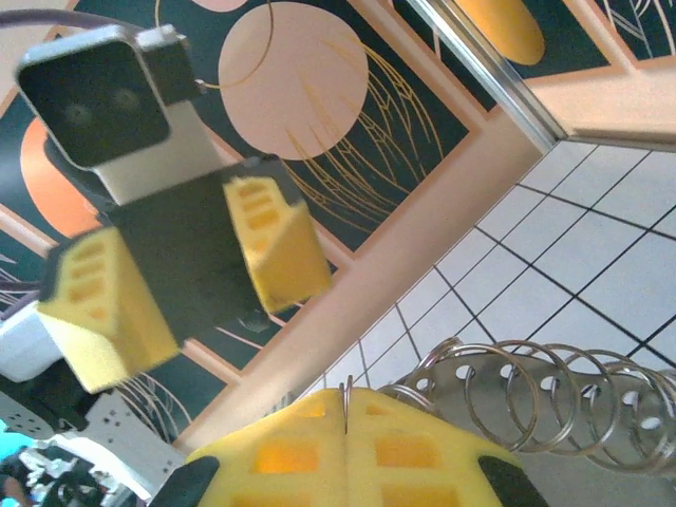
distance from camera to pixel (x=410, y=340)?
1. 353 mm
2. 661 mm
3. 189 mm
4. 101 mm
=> 2.
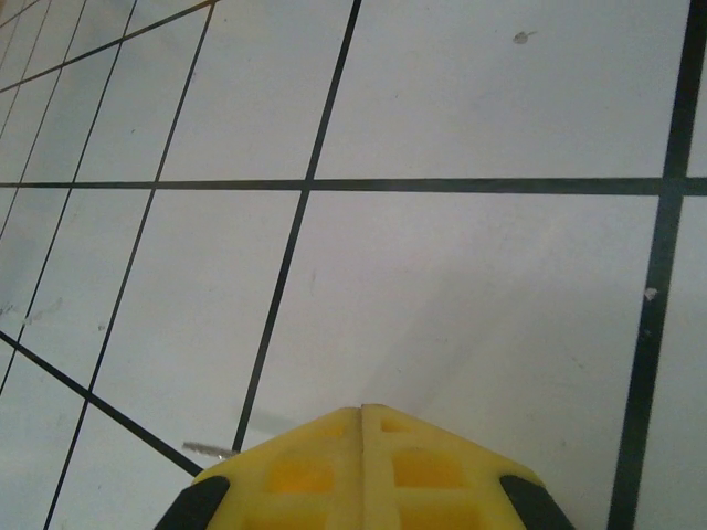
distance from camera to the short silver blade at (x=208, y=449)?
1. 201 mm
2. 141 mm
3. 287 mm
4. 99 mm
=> 2.
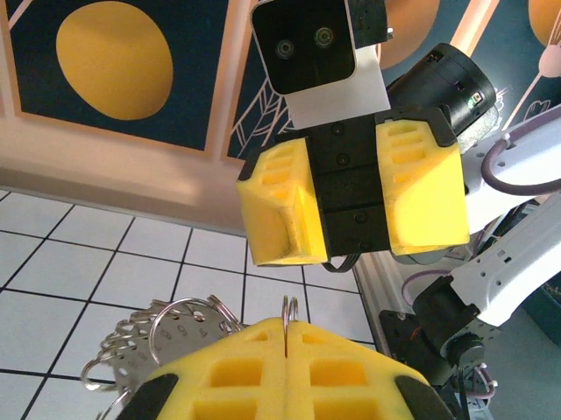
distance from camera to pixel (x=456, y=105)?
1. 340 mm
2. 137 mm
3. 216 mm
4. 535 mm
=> 3.
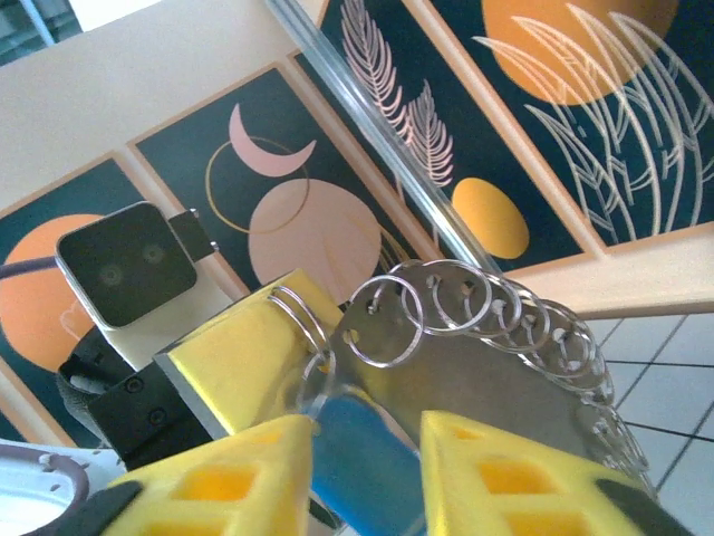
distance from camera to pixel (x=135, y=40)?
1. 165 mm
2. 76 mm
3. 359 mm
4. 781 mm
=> 4.
